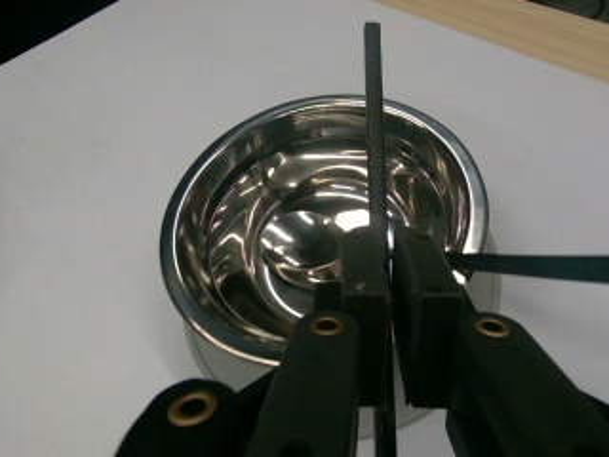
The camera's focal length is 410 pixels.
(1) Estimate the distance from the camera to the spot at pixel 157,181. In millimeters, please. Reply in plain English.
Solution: Close to 275 millimeters.
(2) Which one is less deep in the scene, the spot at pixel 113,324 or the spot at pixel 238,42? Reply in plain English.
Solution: Should be the spot at pixel 113,324.
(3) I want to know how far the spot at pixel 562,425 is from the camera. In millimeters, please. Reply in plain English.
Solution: Looks like 47 millimeters.
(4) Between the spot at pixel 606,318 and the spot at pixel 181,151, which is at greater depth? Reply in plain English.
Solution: It would be the spot at pixel 181,151.
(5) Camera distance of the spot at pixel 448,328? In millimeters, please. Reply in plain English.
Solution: Maybe 73 millimeters.
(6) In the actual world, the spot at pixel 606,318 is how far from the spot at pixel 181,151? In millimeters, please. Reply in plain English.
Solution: Close to 262 millimeters.
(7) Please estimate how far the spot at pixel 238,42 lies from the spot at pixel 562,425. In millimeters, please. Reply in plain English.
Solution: roughly 357 millimeters
